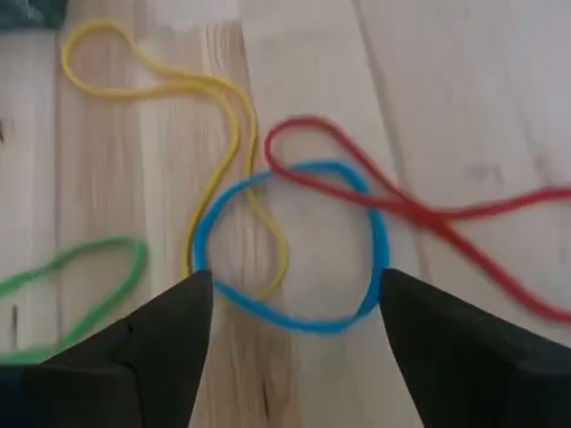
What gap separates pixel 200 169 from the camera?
0.450 feet

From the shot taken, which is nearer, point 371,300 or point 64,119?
point 371,300

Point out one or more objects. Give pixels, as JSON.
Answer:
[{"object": "blue rubber band", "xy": [292, 247]}, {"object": "red band", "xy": [441, 214]}]

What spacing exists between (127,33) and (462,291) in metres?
0.158

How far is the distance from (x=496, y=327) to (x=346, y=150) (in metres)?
0.078

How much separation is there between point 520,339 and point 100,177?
0.442ft

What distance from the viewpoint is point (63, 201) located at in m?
0.137

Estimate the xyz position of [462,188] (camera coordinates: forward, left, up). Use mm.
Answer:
(129, -58, 8)

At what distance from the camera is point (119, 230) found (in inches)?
5.24

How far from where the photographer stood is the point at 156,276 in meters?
0.128

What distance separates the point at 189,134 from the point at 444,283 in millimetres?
101

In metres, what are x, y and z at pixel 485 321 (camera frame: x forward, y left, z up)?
(0.075, -0.038, -0.021)

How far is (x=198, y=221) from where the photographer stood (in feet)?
0.433

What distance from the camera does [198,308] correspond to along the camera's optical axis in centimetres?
8.6

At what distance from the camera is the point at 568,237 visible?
0.123m

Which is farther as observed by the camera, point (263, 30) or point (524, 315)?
point (263, 30)

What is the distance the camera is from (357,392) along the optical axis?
11.5 cm
